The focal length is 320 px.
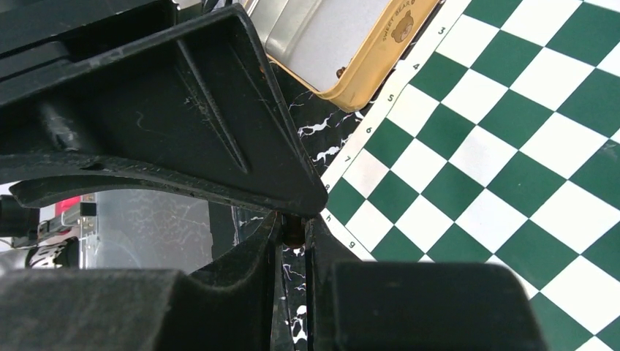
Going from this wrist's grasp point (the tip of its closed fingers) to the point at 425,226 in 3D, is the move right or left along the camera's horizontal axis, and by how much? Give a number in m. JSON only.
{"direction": "right", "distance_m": 0.109}

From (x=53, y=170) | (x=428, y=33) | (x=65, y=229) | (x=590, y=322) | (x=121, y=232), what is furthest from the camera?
(x=65, y=229)

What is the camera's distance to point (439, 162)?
0.276m

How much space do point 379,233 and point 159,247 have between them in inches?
15.29

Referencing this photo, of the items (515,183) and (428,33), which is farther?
(428,33)

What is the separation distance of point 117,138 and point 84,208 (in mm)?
717

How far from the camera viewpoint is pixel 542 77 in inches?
9.41

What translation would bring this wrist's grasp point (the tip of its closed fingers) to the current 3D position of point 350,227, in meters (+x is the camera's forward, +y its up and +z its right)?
(0.171, -0.031, 0.048)

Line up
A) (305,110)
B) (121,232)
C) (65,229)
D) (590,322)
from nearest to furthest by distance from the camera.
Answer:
1. (590,322)
2. (305,110)
3. (121,232)
4. (65,229)

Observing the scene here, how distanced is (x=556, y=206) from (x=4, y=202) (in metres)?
1.080

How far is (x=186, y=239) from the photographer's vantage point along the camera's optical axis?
18.69 inches

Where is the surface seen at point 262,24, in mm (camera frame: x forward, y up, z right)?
(390, 191, -60)

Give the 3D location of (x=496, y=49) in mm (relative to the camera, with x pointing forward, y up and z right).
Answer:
(259, 107, 154)

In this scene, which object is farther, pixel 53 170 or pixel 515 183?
pixel 515 183

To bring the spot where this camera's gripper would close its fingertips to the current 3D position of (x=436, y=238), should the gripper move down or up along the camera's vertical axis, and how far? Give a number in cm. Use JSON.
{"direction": "down", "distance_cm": 3.4}

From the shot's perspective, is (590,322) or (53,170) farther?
(590,322)

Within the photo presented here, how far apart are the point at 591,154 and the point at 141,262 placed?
2.008 ft

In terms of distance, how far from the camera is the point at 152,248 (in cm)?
53.2

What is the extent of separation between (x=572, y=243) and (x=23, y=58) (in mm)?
302

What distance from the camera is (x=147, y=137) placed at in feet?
0.338

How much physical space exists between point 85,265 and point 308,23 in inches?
26.97

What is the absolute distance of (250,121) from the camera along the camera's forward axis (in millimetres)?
119

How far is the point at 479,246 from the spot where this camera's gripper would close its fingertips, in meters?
0.179

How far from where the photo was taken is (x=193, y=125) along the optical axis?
11.0 cm

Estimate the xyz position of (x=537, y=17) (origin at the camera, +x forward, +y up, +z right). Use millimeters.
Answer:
(245, 126, 177)

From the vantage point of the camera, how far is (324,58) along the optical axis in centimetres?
36.0

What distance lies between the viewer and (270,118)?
0.400 ft
